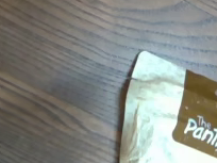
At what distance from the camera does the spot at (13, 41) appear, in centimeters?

about 28.2 cm

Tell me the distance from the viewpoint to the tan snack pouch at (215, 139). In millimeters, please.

about 284 mm

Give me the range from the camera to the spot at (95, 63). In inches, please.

about 11.4 in

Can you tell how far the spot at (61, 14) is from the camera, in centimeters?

about 28.6 cm

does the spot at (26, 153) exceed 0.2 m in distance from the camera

yes

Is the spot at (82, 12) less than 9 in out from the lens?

no

